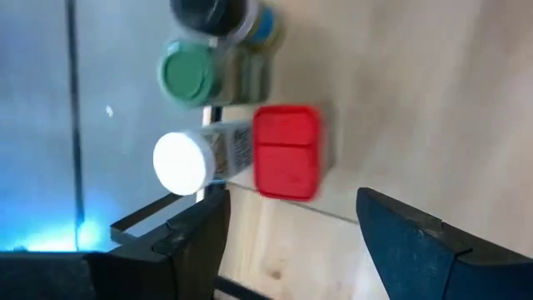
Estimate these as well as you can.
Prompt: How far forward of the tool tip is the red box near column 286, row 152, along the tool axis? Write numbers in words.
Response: three inches

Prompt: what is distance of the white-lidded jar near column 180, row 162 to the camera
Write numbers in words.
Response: seven inches

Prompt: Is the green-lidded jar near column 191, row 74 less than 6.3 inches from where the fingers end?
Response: yep

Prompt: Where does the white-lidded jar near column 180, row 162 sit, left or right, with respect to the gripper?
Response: left

